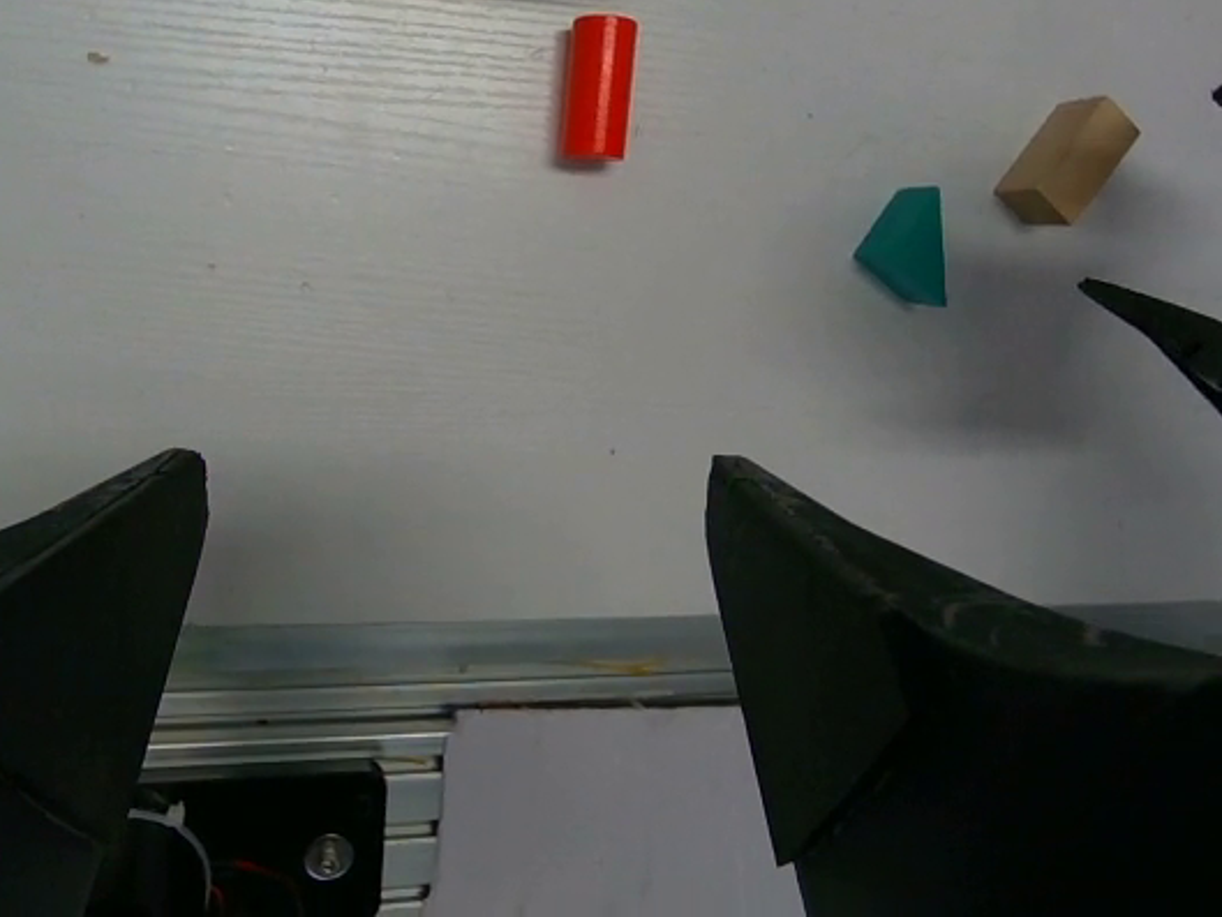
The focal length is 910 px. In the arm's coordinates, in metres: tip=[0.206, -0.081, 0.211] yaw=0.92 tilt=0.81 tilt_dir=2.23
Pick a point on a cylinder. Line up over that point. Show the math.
Cylinder: pixel (601, 49)
Where the gripper would land: (337, 357)
Error right in the image ≈ 0.094 m
Error up in the image ≈ 0.112 m
Image right, in the arm's axes = (cos(yaw), sin(yaw)) = (cos(0.92), sin(0.92)) = (0.606, 0.796)
Image up, in the arm's axes = (-sin(yaw), cos(yaw)) = (-0.796, 0.606)
Move = error right * image right + error up * image up = 0.094 * (0.606, 0.796) + 0.112 * (-0.796, 0.606) = (-0.032, 0.143) m
Goal = tip + move = (0.206, -0.081) + (-0.032, 0.143) = (0.174, 0.062) m
Length of the move = sqrt((-0.032)^2 + 0.143^2) = 0.147 m
Already lined up (within 0.02 m)? 0.147 >= 0.02, so no
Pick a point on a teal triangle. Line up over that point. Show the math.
Teal triangle: pixel (899, 248)
Where the gripper would land: (337, 357)
Error right in the image ≈ 0.223 m
Error up in the image ≈ 0.042 m
Image right, in the arm's axes = (cos(yaw), sin(yaw)) = (cos(0.92), sin(0.92)) = (0.606, 0.796)
Image up, in the arm's axes = (-sin(yaw), cos(yaw)) = (-0.796, 0.606)
Move = error right * image right + error up * image up = 0.223 * (0.606, 0.796) + 0.042 * (-0.796, 0.606) = (0.102, 0.203) m
Goal = tip + move = (0.206, -0.081) + (0.102, 0.203) = (0.308, 0.122) m
Length of the move = sqrt(0.102^2 + 0.203^2) = 0.227 m
Already lined up (within 0.02 m)? 0.227 >= 0.02, so no
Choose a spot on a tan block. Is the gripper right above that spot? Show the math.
Tan block: pixel (1063, 167)
Where the gripper would land: (337, 357)
Error right in the image ≈ 0.296 m
Error up in the image ≈ 0.076 m
Image right, in the arm's axes = (cos(yaw), sin(yaw)) = (cos(0.92), sin(0.92)) = (0.606, 0.796)
Image up, in the arm's axes = (-sin(yaw), cos(yaw)) = (-0.796, 0.606)
Move = error right * image right + error up * image up = 0.296 * (0.606, 0.796) + 0.076 * (-0.796, 0.606) = (0.119, 0.282) m
Goal = tip + move = (0.206, -0.081) + (0.119, 0.282) = (0.325, 0.201) m
Length of the move = sqrt(0.119^2 + 0.282^2) = 0.306 m
Lined up (within 0.02 m)? 0.306 >= 0.02, so no
